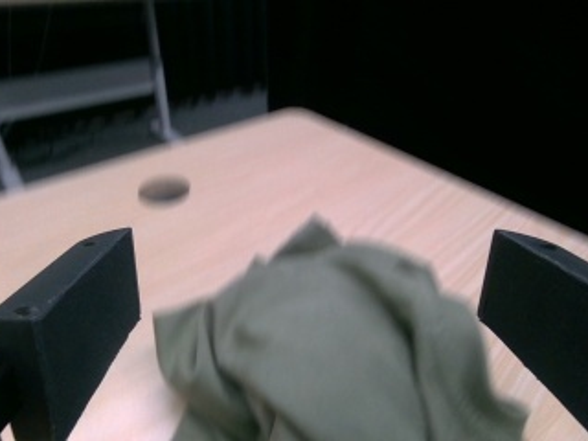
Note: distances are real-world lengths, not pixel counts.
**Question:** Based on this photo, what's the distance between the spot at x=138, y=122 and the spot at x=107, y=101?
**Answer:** 0.6 ft

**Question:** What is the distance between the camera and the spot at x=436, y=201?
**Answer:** 1.3 ft

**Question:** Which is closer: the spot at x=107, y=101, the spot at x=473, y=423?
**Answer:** the spot at x=473, y=423

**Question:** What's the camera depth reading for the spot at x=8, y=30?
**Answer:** 5.3 ft

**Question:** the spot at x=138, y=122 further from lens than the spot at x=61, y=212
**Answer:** yes

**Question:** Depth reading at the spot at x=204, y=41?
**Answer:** 7.5 ft

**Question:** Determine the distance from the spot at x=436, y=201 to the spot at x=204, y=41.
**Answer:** 7.4 ft

